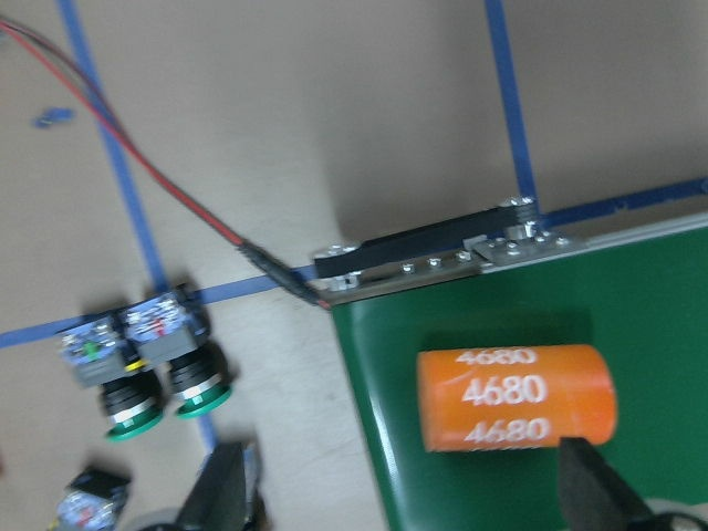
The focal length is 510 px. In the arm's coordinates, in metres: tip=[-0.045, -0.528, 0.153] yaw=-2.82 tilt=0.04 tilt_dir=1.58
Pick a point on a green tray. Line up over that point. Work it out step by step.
Green tray: at (633, 301)
Where the gripper would land: (385, 349)
Gap right in the image ≈ 0.123 m
Gap up in the image ≈ 0.023 m
Image right, in the arm's axes = (cos(yaw), sin(yaw)) = (cos(-2.82), sin(-2.82)) = (-0.949, -0.316)
Image up, in the arm's axes = (-sin(yaw), cos(yaw)) = (0.316, -0.949)
Move = gap right × image right + gap up × image up = 0.123 × (-0.949, -0.316) + 0.023 × (0.316, -0.949) = (-0.109, -0.061) m
New position = tip + move = (-0.045, -0.528) + (-0.109, -0.061) = (-0.154, -0.589) m
Length of the move = √((-0.109)² + (-0.061)²) = 0.125 m
Lined up already (within 0.02 m)? 0.125 ≥ 0.02, so no
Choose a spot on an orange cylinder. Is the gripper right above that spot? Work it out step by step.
Orange cylinder: at (514, 397)
Where the gripper would land: (385, 349)
Gap right in the image ≈ 0.057 m
Gap up in the image ≈ -0.015 m
Image right, in the arm's axes = (cos(yaw), sin(yaw)) = (cos(-2.82), sin(-2.82)) = (-0.949, -0.316)
Image up, in the arm's axes = (-sin(yaw), cos(yaw)) = (0.316, -0.949)
Move = gap right × image right + gap up × image up = 0.057 × (-0.949, -0.316) + (-0.015) × (0.316, -0.949) = (-0.059, -0.004) m
New position = tip + move = (-0.045, -0.528) + (-0.059, -0.004) = (-0.104, -0.532) m
Length of the move = √((-0.059)² + (-0.004)²) = 0.059 m
Lined up (within 0.02 m)? 0.059 ≥ 0.02, so no
